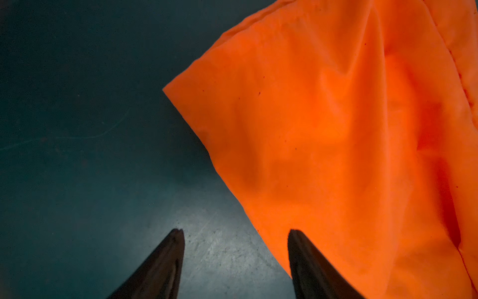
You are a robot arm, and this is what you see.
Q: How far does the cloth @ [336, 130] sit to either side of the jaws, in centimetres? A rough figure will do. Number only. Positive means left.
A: -10
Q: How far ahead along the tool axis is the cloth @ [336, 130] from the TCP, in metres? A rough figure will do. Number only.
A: 0.09
